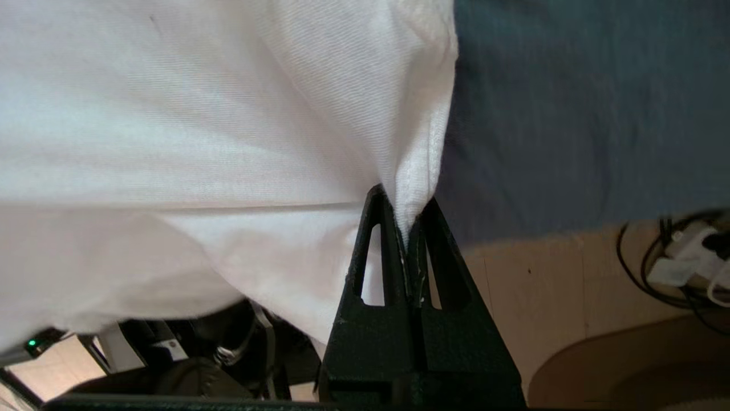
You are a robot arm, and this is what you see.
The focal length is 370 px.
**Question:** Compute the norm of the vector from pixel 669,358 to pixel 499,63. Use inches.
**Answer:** 32.6 inches

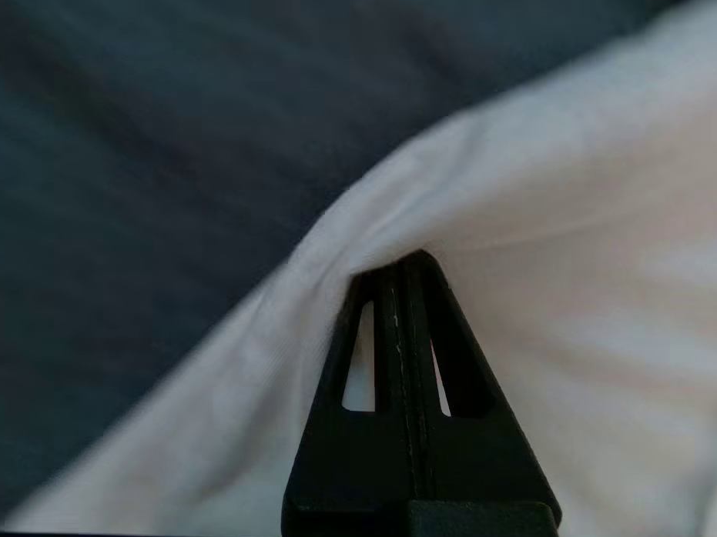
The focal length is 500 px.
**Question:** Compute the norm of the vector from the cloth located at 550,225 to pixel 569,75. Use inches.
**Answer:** 1.6 inches

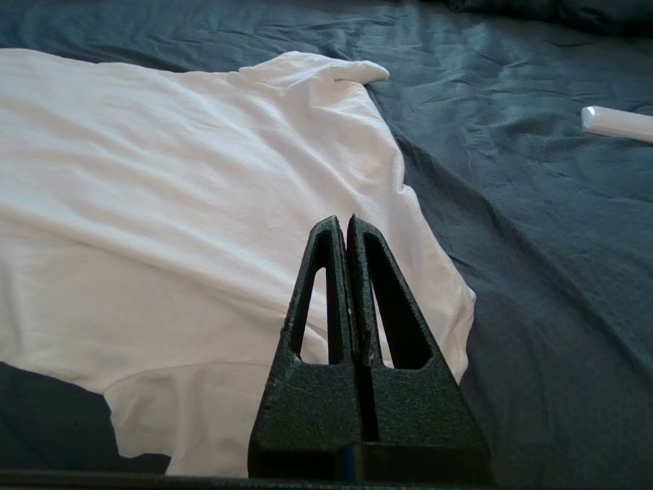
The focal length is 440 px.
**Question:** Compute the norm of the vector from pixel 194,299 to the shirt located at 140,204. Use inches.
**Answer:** 4.9 inches

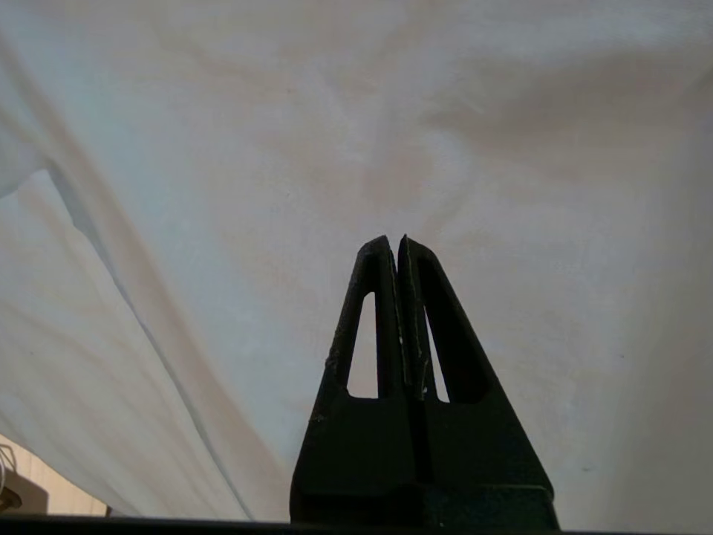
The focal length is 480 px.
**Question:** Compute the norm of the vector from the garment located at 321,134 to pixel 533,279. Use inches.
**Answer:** 3.1 inches

